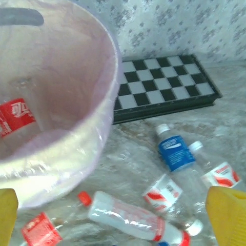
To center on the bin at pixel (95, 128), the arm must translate left.
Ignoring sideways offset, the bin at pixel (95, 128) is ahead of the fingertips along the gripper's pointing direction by 9.9 cm.
